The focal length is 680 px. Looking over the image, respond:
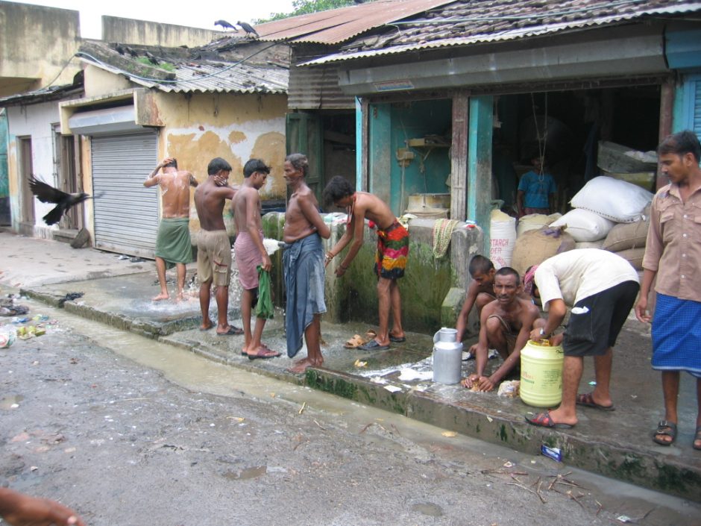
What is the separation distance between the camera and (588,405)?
4855 mm

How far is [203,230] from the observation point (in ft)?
24.8

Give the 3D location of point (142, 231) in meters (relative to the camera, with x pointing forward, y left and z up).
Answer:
(12.64, 3.90, 0.59)

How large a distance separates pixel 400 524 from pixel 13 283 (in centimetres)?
914

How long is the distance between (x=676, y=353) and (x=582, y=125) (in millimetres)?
6430

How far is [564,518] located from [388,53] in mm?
5419

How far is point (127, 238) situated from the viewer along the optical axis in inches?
514

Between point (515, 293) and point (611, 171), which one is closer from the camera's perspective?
point (515, 293)

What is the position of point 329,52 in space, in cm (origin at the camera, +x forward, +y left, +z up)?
(1026, 31, 319)

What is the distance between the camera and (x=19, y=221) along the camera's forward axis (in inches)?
684

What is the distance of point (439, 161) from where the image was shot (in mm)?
9633

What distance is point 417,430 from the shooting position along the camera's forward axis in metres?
4.94

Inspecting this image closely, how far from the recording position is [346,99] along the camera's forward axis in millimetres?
10312

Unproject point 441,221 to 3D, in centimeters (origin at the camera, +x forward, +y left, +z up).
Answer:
(711, -95, 43)

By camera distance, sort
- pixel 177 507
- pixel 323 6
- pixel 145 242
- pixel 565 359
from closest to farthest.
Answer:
pixel 177 507 → pixel 565 359 → pixel 145 242 → pixel 323 6

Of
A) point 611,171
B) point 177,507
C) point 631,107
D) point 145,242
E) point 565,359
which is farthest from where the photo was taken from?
point 145,242

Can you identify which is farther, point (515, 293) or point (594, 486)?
point (515, 293)

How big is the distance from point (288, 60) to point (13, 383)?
32.7 feet

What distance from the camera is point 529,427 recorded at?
4.50 m

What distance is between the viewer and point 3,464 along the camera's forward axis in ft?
14.2

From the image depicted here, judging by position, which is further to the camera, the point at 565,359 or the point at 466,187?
the point at 466,187

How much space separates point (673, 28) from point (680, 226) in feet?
8.36

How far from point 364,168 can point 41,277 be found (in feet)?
18.5
